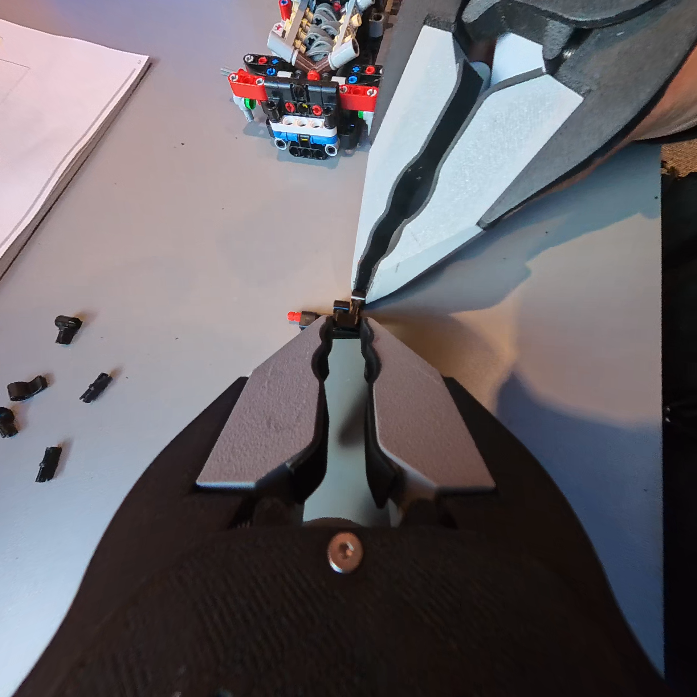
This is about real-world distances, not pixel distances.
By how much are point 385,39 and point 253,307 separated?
195 millimetres

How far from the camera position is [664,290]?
0.516 feet

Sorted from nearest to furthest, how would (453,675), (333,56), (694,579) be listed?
(453,675) → (694,579) → (333,56)

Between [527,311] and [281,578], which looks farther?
[527,311]

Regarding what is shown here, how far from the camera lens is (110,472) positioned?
145 millimetres

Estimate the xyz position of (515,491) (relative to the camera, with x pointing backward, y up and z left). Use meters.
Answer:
(-0.063, -0.031, -0.036)

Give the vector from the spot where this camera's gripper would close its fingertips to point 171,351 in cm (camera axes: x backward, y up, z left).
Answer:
(-0.7, -1.6, 9.6)

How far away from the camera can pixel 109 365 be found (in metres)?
0.159

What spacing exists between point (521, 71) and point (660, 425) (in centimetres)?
16.0

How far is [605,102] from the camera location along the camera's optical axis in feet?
0.262

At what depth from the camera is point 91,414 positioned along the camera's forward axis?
0.153 m

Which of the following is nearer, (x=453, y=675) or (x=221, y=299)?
(x=453, y=675)

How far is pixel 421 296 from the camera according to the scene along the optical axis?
158 millimetres

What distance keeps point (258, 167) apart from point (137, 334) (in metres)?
0.125

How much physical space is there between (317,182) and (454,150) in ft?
0.329

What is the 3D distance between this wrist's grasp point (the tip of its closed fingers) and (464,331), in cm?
6.1

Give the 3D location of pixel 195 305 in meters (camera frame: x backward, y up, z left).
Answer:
(-0.165, 0.024, 0.086)

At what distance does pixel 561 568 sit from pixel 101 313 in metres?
0.220

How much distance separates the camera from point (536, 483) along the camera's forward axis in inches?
2.54

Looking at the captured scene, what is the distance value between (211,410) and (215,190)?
0.161 m

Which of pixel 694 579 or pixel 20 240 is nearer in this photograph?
pixel 694 579

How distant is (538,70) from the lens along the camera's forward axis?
3.39 inches

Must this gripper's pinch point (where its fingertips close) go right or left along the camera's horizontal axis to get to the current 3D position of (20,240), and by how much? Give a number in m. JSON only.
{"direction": "left", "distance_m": 0.201}

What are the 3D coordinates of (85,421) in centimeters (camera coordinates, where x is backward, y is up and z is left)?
(-15.2, -3.8, 13.7)

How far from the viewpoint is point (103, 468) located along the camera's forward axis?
14.6 cm

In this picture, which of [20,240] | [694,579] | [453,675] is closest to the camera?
[453,675]

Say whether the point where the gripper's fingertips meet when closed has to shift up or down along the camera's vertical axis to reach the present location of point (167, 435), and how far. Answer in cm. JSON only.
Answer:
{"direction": "down", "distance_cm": 5.9}
